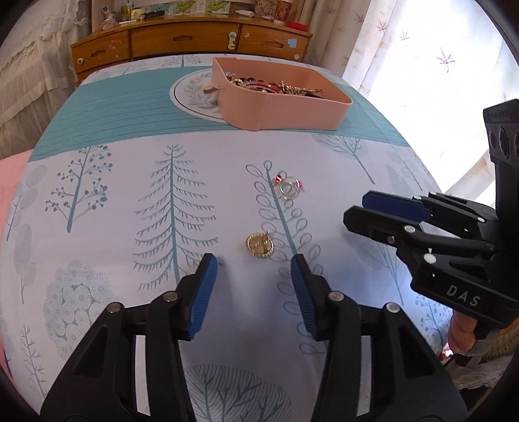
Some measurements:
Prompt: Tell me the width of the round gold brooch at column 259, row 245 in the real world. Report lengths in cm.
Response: Roughly 2.0 centimeters

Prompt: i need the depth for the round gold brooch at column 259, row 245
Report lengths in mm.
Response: Roughly 136 millimeters

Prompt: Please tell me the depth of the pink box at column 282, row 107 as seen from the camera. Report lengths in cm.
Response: Roughly 19.5 centimeters

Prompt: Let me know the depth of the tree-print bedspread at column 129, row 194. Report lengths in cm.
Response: Roughly 14.2 centimeters

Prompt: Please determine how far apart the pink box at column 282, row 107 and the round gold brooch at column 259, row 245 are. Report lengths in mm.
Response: Roughly 148 millimeters

